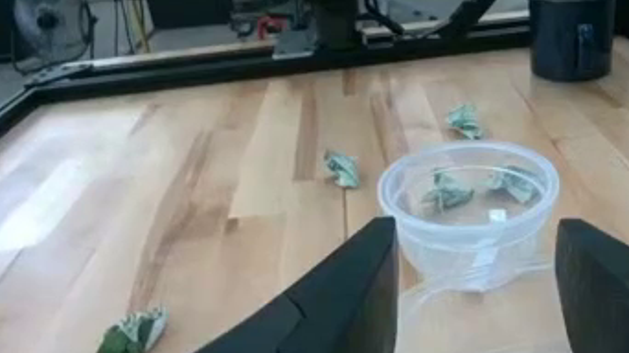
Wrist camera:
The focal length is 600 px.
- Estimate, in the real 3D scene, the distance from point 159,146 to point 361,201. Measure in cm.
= 23.7
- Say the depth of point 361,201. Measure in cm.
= 45.3
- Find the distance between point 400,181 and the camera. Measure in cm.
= 41.0
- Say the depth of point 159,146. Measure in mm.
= 600
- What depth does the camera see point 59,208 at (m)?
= 0.522
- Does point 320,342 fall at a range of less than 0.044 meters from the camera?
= No
